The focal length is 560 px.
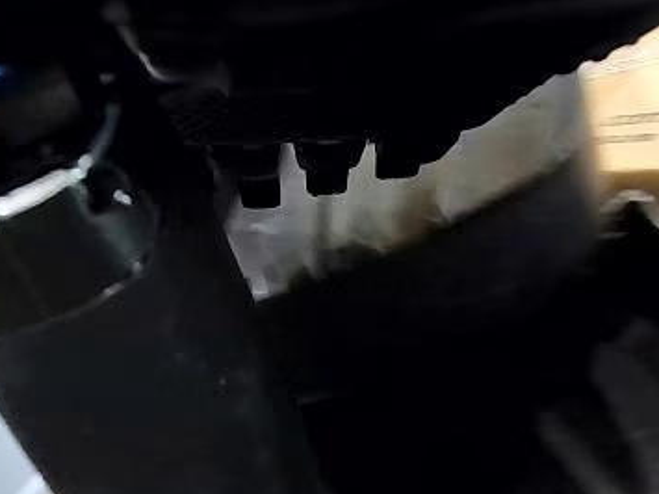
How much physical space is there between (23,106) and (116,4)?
13mm

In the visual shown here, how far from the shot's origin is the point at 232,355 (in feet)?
0.224

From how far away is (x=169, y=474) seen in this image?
0.066 meters

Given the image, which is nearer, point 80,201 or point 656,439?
point 80,201

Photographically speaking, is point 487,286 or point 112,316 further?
point 487,286

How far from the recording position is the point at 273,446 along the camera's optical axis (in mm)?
73

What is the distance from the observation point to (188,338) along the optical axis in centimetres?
6.3

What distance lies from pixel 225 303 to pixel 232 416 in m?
0.015

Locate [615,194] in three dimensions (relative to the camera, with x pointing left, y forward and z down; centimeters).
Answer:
(-8.1, 17.6, -1.4)

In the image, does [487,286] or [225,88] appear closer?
[225,88]

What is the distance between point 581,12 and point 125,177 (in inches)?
1.74

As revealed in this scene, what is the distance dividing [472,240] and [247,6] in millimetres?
92

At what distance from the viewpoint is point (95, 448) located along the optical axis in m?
0.062

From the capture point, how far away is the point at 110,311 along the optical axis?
0.058m

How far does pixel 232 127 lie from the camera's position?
0.217ft

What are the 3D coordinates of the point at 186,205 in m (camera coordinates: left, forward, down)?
(0.016, 0.064, -0.005)

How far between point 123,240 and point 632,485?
0.116m

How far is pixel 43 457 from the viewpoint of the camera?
62 mm

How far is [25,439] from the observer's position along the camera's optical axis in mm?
61

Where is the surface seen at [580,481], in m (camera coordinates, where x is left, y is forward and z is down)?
(-0.055, 0.123, 0.052)
